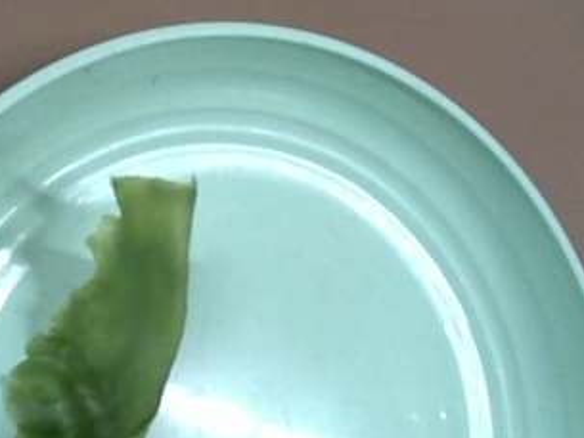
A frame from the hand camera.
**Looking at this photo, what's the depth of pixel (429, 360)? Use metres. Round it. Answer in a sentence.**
The camera is separated from pixel (429, 360) by 0.21 metres.

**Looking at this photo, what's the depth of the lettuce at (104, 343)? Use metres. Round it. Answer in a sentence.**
The camera is separated from the lettuce at (104, 343) by 0.15 metres.

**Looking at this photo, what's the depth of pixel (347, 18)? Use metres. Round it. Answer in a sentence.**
The camera is separated from pixel (347, 18) by 0.22 metres.

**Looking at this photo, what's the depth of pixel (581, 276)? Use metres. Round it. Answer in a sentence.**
The camera is separated from pixel (581, 276) by 0.22 metres.

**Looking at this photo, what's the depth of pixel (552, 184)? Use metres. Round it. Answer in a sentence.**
The camera is separated from pixel (552, 184) by 0.25 metres.

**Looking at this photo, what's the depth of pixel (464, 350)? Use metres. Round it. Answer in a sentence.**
The camera is separated from pixel (464, 350) by 0.22 metres.

